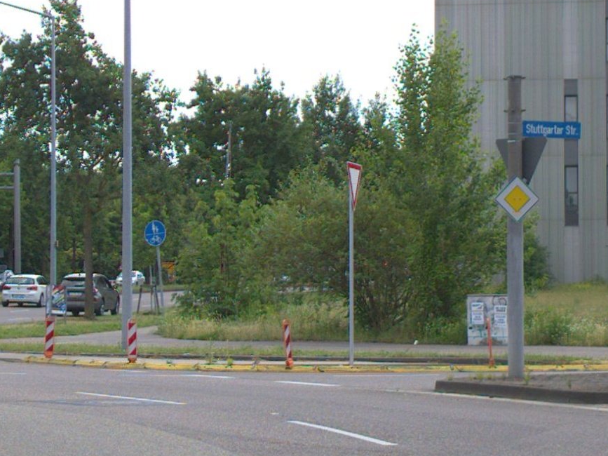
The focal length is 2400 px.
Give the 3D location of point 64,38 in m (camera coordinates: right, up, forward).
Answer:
(-7.75, 6.09, 77.75)

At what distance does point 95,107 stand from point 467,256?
1211 inches

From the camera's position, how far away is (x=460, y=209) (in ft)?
161

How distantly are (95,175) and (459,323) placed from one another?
31463 millimetres

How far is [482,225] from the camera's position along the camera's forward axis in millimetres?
49612

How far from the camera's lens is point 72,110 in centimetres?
7384

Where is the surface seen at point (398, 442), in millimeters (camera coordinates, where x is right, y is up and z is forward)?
(755, -1692, 19161)

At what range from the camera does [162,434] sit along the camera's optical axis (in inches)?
765

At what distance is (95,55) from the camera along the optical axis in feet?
256

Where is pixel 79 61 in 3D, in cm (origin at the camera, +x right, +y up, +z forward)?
(-723, 533, 7735)

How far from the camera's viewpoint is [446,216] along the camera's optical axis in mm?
49243

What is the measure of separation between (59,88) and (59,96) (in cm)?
48

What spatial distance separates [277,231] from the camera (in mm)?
53014

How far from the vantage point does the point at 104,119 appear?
3041 inches

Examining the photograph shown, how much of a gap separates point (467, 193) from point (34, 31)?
31.0 meters

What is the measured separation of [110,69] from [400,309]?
27.3 m

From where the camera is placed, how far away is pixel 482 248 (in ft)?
162
